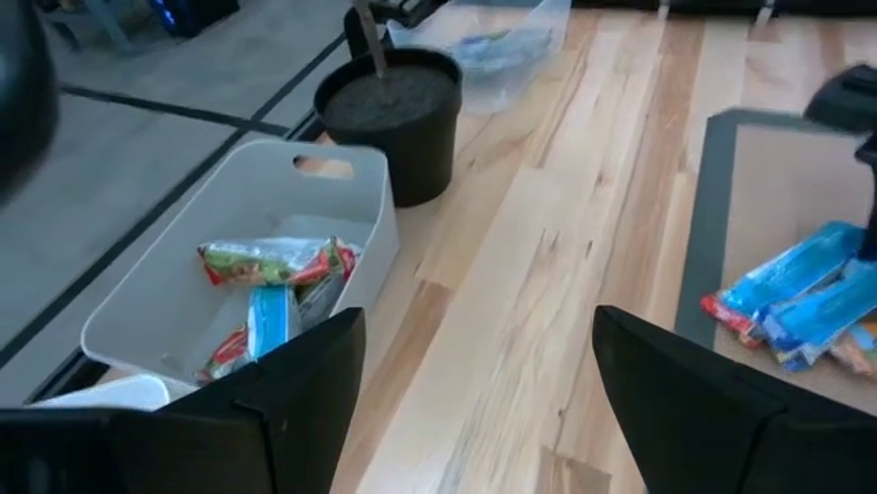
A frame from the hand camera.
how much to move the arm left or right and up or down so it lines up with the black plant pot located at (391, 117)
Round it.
Left: 5 centimetres, up: 4 centimetres.

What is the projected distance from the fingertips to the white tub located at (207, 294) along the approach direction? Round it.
22 centimetres.

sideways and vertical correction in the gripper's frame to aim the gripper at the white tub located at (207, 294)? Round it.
Left: 19 centimetres, down: 9 centimetres.

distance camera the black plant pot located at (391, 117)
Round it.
35 centimetres.

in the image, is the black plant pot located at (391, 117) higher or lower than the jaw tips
Higher.

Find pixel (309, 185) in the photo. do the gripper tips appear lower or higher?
Lower.

